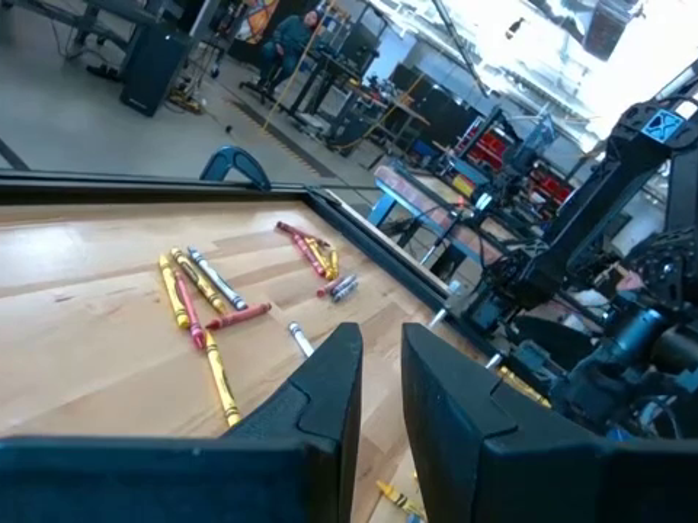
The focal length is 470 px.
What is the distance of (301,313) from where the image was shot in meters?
0.51

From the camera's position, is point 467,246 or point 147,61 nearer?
point 467,246

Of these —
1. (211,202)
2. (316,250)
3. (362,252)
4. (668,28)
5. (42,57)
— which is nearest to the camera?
(211,202)

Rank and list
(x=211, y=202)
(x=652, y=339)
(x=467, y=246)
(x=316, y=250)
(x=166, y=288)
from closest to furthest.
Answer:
1. (x=166, y=288)
2. (x=652, y=339)
3. (x=211, y=202)
4. (x=316, y=250)
5. (x=467, y=246)

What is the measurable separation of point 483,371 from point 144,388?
0.28m

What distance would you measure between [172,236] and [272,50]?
4.38m

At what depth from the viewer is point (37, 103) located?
246.9 centimetres

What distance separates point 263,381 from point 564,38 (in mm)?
4790

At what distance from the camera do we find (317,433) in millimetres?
58

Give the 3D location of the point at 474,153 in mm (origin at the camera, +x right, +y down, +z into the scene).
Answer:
(879, -758, 3309)

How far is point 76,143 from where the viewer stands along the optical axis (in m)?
2.37

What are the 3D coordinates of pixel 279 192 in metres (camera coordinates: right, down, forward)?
(-0.110, -0.110, 0.749)

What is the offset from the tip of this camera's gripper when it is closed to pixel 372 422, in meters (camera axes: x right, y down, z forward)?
(0.013, 0.124, 0.313)

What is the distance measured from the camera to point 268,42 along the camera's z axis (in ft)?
14.21

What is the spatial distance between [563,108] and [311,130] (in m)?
2.36

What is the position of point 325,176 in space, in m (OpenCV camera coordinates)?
(-0.199, -0.702, 3.899)

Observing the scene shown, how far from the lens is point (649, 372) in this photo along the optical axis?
488mm

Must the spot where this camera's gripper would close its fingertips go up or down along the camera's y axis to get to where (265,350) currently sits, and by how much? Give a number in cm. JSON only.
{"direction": "down", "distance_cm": 5.9}

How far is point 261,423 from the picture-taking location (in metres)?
0.06

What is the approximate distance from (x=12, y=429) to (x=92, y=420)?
0.129 ft

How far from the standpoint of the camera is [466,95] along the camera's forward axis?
4501 millimetres

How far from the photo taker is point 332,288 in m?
0.60

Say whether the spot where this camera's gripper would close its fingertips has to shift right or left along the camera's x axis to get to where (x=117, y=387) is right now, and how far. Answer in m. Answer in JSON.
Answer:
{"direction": "left", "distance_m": 0.154}

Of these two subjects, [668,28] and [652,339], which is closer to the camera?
[652,339]

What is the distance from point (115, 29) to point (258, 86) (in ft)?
4.49

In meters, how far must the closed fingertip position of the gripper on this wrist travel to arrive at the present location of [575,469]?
0.07
